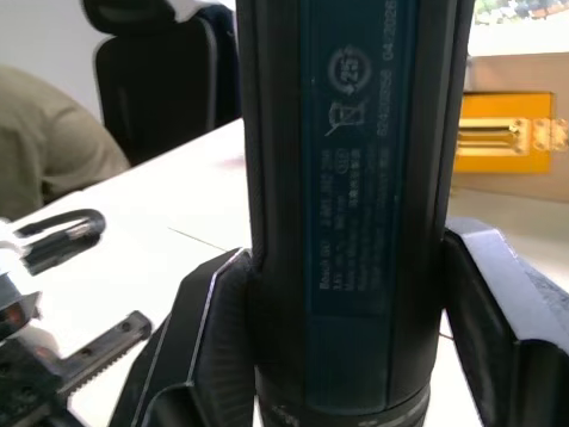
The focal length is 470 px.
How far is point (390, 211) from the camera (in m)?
0.071
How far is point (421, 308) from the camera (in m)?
0.080
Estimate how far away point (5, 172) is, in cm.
84.0
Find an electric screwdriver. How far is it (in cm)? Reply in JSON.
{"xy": [354, 31], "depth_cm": 6.2}
